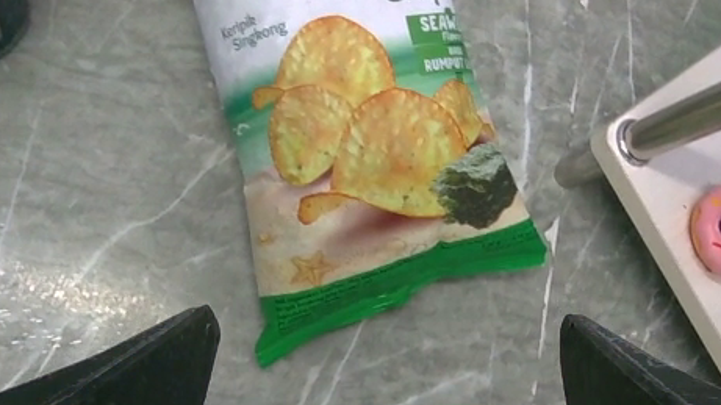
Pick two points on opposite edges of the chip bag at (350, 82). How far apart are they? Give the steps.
Actual size ≈ 12.5 cm
Edge pixels: (225, 113), (465, 54)
Size in the image = sqrt((465 - 225)^2 + (113 - 54)^2) = 247 px
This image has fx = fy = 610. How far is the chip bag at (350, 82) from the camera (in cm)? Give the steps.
Distance from the camera = focal length * actual size / size in the image = 610 * 12.5 / 247 = 30.9 cm
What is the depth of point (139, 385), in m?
0.108
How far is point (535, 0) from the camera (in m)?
0.456
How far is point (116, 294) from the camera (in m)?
0.309
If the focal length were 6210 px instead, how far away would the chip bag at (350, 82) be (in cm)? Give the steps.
Distance from the camera = focal length * actual size / size in the image = 6210 * 12.5 / 247 = 314.3 cm
